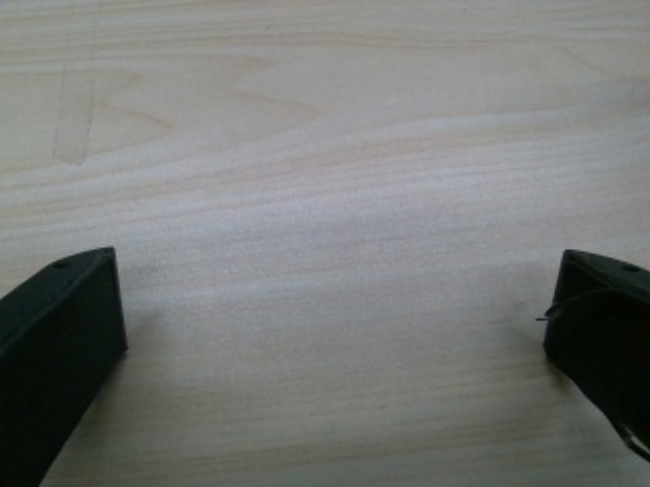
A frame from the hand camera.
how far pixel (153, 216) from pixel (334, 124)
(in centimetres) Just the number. 5.6
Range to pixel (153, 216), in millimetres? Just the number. 112
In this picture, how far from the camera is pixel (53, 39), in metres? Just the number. 0.137
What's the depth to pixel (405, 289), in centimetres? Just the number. 10.7
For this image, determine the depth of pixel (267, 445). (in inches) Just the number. 3.6
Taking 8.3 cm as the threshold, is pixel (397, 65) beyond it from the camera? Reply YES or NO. YES
